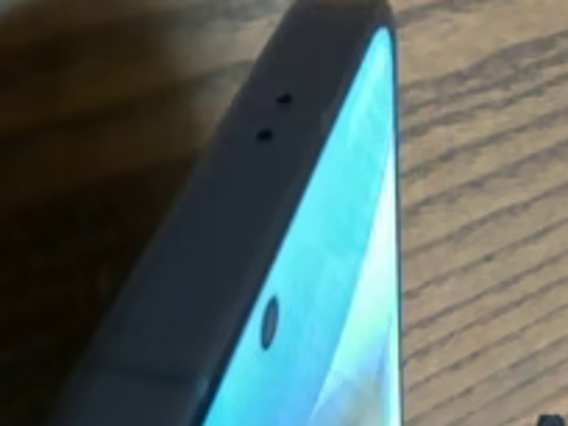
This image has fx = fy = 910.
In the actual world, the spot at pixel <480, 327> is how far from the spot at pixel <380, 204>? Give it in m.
Approximately 0.077 meters
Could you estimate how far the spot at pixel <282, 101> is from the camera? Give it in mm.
Approximately 82 millimeters
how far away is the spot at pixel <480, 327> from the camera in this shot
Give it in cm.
Approximately 16.3 centimeters
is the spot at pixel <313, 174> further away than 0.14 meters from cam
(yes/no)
No
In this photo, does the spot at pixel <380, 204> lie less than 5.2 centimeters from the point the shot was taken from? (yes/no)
No
